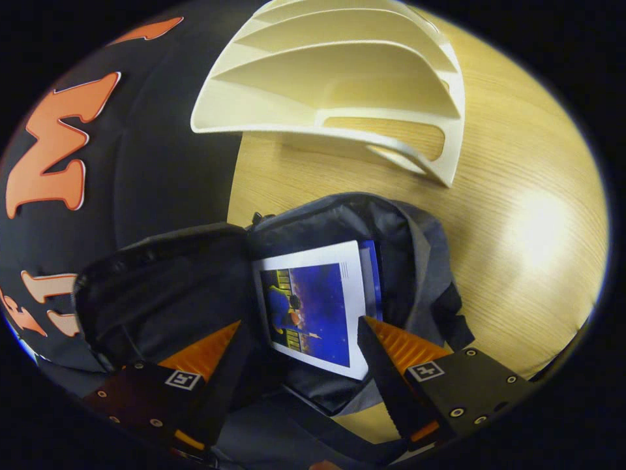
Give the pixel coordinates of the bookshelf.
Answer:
(331, 72)

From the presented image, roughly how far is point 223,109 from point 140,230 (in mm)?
413

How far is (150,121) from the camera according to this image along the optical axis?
0.279 metres

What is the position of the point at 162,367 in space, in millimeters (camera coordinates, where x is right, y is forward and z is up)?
(-67, 57, -69)

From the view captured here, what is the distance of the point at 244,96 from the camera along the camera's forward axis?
187 millimetres

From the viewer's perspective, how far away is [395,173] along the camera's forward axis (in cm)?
21.6

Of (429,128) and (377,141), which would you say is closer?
(377,141)

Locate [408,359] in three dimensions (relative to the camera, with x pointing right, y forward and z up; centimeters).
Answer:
(5.0, 8.0, -7.0)

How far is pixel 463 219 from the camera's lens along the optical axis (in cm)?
16.7

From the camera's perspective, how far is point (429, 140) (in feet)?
0.583

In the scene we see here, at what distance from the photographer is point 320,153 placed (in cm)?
28.9

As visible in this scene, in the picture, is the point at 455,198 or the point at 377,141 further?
the point at 455,198

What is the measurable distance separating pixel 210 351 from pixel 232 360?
0.61 inches

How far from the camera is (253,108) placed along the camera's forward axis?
8.03 inches

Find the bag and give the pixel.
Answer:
[331,222]

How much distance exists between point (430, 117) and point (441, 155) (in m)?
0.053

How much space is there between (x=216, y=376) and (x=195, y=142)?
52.4cm

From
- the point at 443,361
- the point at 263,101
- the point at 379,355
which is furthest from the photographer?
the point at 263,101

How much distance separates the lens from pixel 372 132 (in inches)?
8.77

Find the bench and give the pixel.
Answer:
(527,228)
